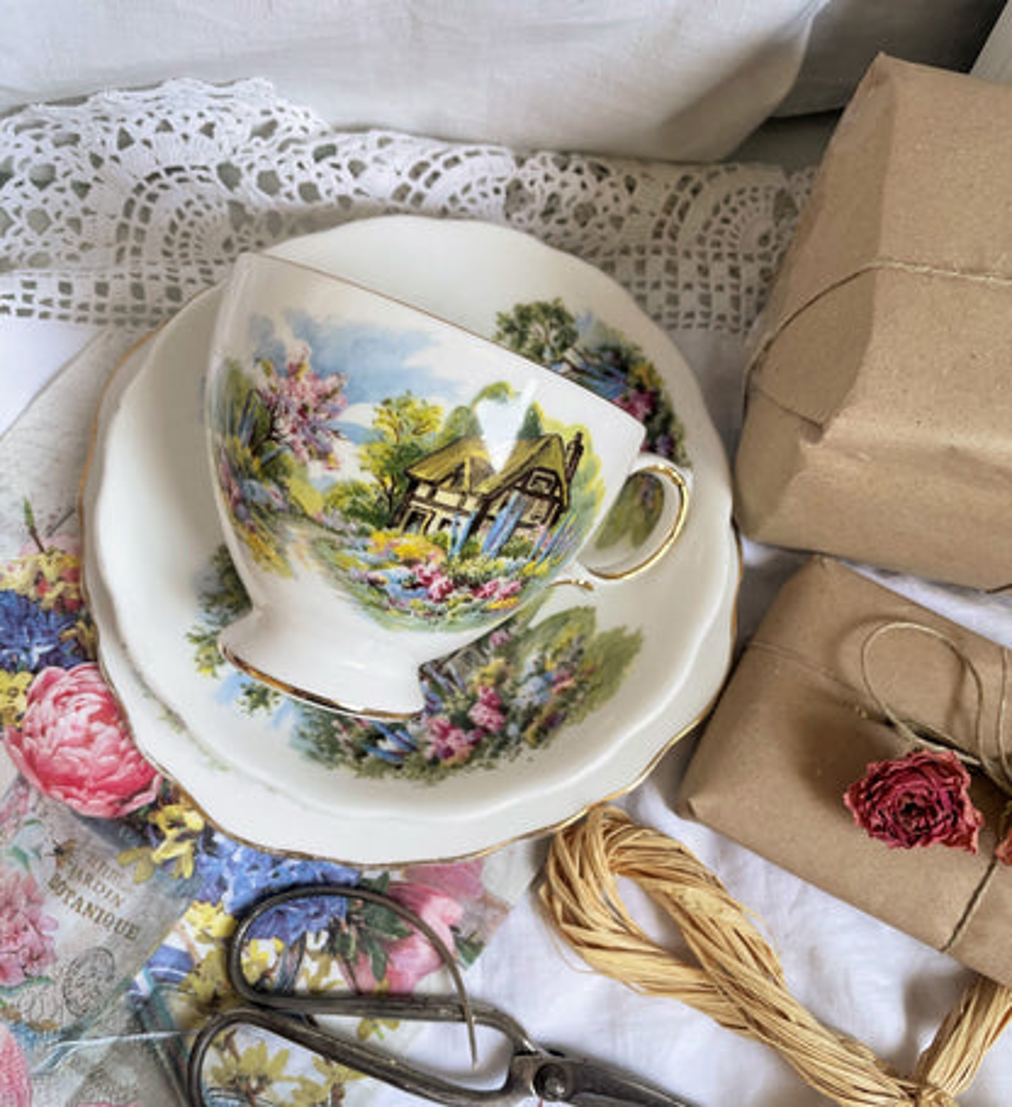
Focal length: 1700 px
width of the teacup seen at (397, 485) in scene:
0.088 m.
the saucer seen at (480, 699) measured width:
0.143 m.
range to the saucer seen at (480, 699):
0.392 m.
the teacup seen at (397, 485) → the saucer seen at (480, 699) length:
0.085 m.
